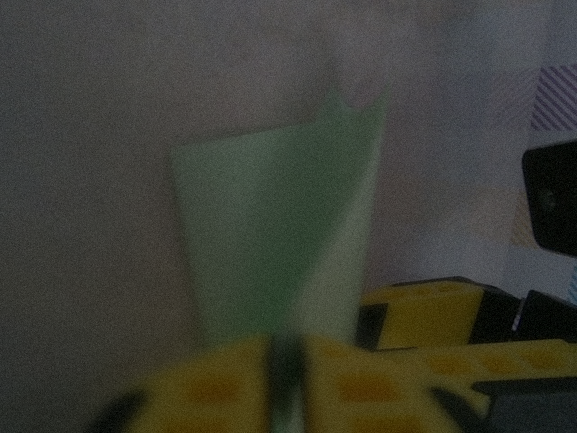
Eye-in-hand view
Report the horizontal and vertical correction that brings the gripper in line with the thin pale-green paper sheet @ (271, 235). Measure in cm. Left: 0.4cm / up: 2.3cm
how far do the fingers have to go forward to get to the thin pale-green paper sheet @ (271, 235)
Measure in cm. 2.1cm
